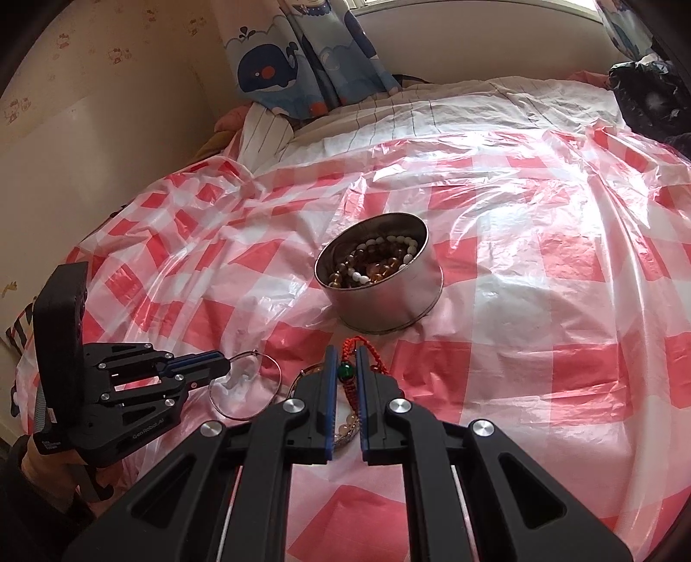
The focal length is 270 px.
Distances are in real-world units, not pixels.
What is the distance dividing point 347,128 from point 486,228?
2.035 ft

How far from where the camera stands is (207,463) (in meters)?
0.050

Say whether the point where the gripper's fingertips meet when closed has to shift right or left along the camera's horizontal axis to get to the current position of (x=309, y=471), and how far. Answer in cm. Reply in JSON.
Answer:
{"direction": "left", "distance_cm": 2.5}

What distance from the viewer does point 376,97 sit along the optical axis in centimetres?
73.2

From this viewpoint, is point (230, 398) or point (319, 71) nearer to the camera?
point (230, 398)

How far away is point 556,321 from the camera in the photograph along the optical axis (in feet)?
0.445

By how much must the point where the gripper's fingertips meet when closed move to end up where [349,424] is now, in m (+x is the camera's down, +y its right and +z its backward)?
(0.051, 0.000, -0.029)

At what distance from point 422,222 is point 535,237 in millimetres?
106

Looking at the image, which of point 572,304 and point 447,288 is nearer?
point 572,304

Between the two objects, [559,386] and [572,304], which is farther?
[572,304]

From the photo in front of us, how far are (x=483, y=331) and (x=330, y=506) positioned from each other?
145 mm

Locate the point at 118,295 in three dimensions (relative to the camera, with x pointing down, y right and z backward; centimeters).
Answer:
(0.7, -37.4, -31.6)

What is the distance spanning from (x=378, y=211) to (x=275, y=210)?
5.96 inches

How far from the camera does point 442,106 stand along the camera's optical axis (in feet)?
1.758

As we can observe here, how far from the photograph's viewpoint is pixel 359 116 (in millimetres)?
662

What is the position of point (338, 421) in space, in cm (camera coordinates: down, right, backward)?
(8.7, -0.6, -16.3)

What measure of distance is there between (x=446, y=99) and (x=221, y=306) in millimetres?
743

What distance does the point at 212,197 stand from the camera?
0.545 meters

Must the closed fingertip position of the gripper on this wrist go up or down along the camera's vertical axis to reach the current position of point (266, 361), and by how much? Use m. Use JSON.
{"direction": "down", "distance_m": 0.024}

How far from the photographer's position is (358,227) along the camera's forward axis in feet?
0.814

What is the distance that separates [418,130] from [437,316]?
1.736ft

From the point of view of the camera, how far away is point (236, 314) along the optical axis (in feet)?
0.822

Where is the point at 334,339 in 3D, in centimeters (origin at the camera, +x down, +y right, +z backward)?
(3.9, -1.0, -21.1)

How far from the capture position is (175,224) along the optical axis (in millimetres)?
459

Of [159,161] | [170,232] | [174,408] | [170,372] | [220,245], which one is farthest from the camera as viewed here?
[159,161]

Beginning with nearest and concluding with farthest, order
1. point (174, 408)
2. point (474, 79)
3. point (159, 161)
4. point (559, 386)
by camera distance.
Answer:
1. point (559, 386)
2. point (174, 408)
3. point (474, 79)
4. point (159, 161)

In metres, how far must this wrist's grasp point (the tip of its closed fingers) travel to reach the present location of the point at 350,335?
0.082
